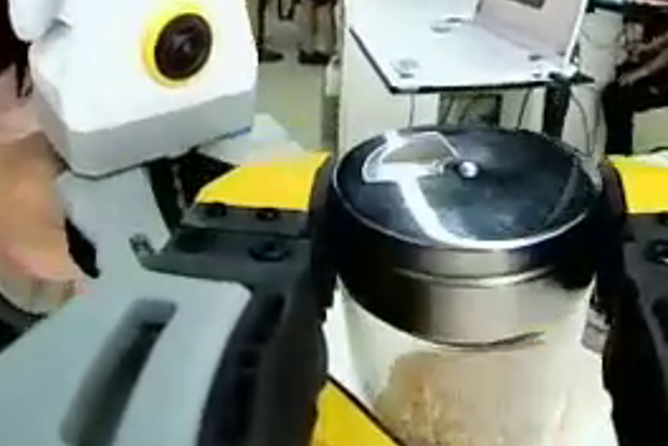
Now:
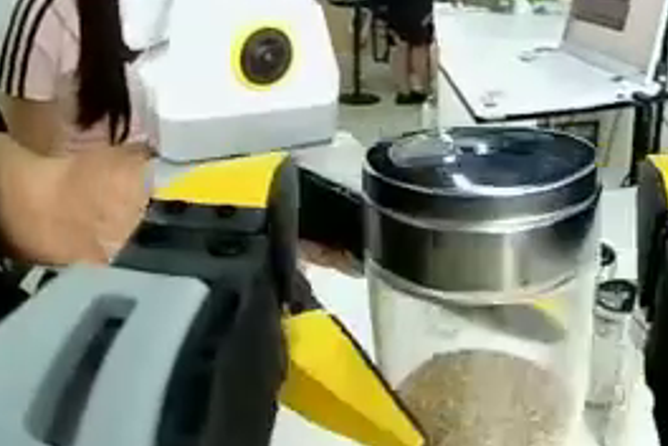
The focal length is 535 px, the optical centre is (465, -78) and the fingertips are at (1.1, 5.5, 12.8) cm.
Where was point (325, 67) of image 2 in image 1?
[245, 53]
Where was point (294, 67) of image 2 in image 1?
[213, 56]
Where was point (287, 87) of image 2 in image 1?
[205, 80]
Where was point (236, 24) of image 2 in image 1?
[152, 1]
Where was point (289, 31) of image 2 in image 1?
[209, 15]
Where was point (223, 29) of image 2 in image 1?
[139, 10]
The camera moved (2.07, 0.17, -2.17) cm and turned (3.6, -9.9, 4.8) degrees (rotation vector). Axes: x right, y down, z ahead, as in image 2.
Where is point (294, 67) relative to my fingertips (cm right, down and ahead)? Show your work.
Match in image 1: (213, 56)
Lens distortion: too large to triangulate
Depth ≈ 18.5 cm
Right of the camera ≈ -6.3 cm
Down from the camera ≈ 5.3 cm
Offset = (right, down, depth) − fingertips = (-6.3, 5.3, 18.5) − (1.1, 5.5, 12.8) = (-7.4, -0.2, 5.7) cm
Would closing now pinch that exact spot? no
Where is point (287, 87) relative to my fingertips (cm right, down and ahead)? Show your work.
Match in image 1: (205, 80)
Lens distortion: too large to triangulate
Depth ≈ 18.2 cm
Right of the camera ≈ -6.5 cm
Down from the camera ≈ 6.0 cm
Offset = (right, down, depth) − fingertips = (-6.5, 6.0, 18.2) − (1.1, 5.5, 12.8) = (-7.6, 0.5, 5.4) cm
Would closing now pinch that exact spot? no
